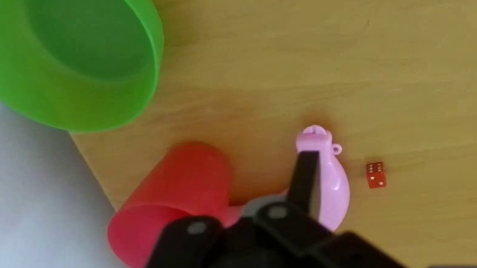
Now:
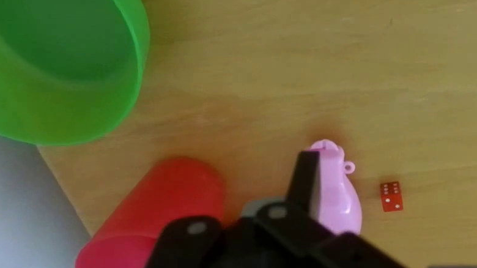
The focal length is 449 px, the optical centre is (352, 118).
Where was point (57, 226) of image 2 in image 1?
[87, 205]
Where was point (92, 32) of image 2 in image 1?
[115, 36]
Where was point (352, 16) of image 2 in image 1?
[335, 18]
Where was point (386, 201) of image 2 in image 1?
[371, 179]
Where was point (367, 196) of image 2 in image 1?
[354, 175]
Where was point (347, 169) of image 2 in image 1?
[335, 151]
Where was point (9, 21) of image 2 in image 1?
[47, 28]
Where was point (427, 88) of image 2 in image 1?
[402, 79]
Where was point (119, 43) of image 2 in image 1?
[138, 45]
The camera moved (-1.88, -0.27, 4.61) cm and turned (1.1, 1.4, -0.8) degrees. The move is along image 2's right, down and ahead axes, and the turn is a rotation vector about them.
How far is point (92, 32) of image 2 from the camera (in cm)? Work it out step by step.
In image 1: (115, 36)
Lens distortion: small
With the camera's turn undone = (115, 36) rotated by (-1.1, -1.4, 0.8) degrees = (103, 40)
Shift in x = 103 - 92 = 11 px
Pixels from centre = 103 - 352 = -249 px
Depth = (focal length * move right - pixels from centre * move ahead) / shift = (449 * (-1.88) - (-249) * 4.61) / 11 = (-844.12 - (-1147.89)) / 11 = 303.77 / 11 = 27.6 cm
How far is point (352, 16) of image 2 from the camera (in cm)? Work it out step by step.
In image 1: (335, 18)
Lens distortion: small
With the camera's turn undone = (335, 18) rotated by (-1.1, -1.4, 0.8) degrees = (325, 27)
Shift in x = 325 - 352 = -27 px
Pixels from centre = 325 - 352 = -27 px
Depth = (focal length * move right - pixels from centre * move ahead) / shift = (449 * (-1.88) - (-27) * 4.61) / (-27) = (-844.12 - (-124.47)) / (-27) = -719.65 / (-27) = 26.7 cm
